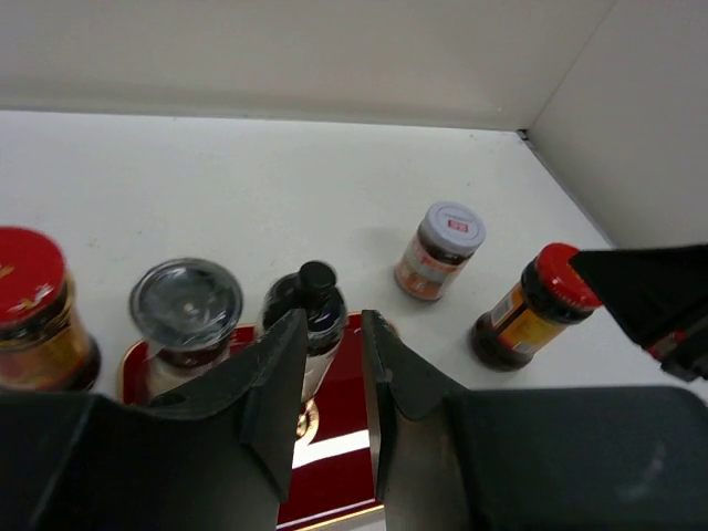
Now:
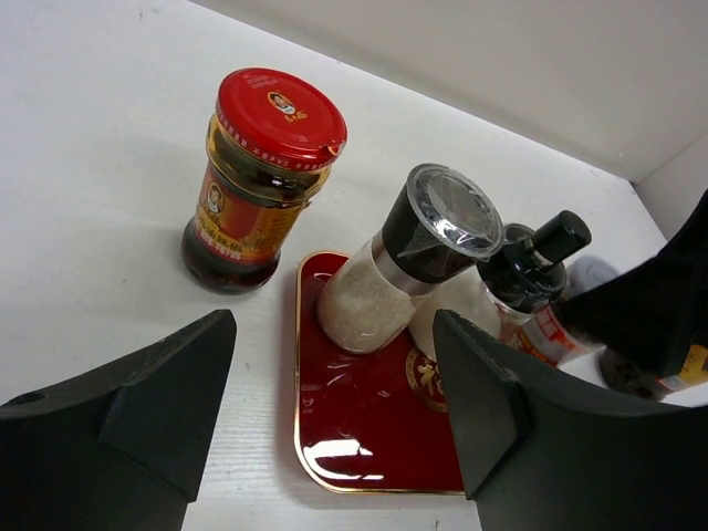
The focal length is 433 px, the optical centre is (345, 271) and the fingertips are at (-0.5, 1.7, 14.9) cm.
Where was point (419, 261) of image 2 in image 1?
[167, 357]
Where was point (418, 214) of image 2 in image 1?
[136, 326]
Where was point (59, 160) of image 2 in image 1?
out of view
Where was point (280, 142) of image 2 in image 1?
out of view
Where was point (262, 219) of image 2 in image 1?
[25, 360]
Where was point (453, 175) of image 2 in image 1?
[184, 267]
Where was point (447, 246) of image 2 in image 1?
[168, 348]
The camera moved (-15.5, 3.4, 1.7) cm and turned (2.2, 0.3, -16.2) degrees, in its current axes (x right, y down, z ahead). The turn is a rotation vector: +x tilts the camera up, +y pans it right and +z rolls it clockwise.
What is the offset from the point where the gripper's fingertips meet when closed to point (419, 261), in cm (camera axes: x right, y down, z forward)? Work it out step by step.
In image 1: (167, 357)
Lens distortion: small
Without the rotation = (167, 357) rotated by (-2.2, -0.3, 16.2) degrees = (144, 320)
Shift in x = 144 − 419 = -275 px
Pixels from centre = 144 − 345 = -201 px
Depth = (focal length × move right − pixels from centre × move ahead) / shift = (433 × (-15.5) − (-201) × 1.7) / (-275) = (-6711.5 − (-341.7)) / (-275) = -6369.8 / (-275) = 23.2 cm
Right of the camera = (x − centre x) × depth / focal length = (419 − 345) × 23.2 / 433 = 4.0 cm
Down from the camera = (y − centre y) × depth / focal length = (261 − 271) × 23.2 / 433 = -0.5 cm
From the fingertips = (right, down, depth) − fingertips = (4.0, -0.5, 23.2) − (-0.5, 1.7, 14.9) = (4.5, -2.2, 8.3) cm
Would the fingertips close on that exact spot? no
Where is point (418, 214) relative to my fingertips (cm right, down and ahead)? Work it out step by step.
In image 1: (136, 326)
Lens distortion: small
Without the rotation = (136, 326) rotated by (-2.2, -0.3, 16.2) degrees = (123, 282)
Shift in x = 123 − 418 = -295 px
Pixels from centre = 123 − 345 = -222 px
Depth = (focal length × move right − pixels from centre × move ahead) / shift = (433 × (-15.5) − (-222) × 1.7) / (-295) = (-6711.5 − (-377.4)) / (-295) = -6334.1 / (-295) = 21.5 cm
Right of the camera = (x − centre x) × depth / focal length = (418 − 345) × 21.5 / 433 = 3.6 cm
Down from the camera = (y − centre y) × depth / focal length = (214 − 271) × 21.5 / 433 = -2.8 cm
From the fingertips = (right, down, depth) − fingertips = (3.6, -2.8, 21.5) − (-0.5, 1.7, 14.9) = (4.1, -4.5, 6.6) cm
Would the fingertips close on that exact spot? no
